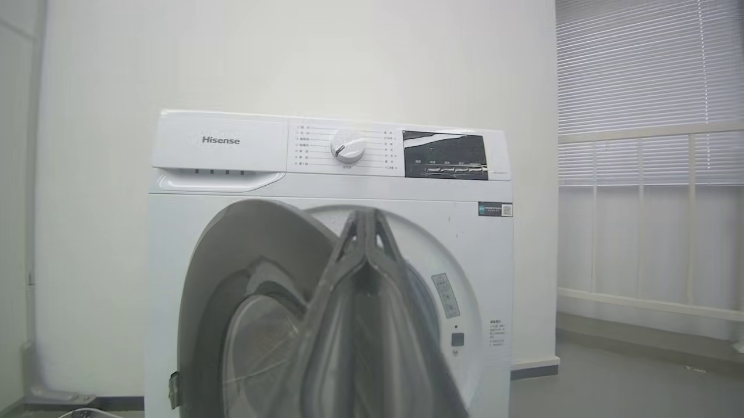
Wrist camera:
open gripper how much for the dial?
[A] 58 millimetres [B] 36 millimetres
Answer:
A
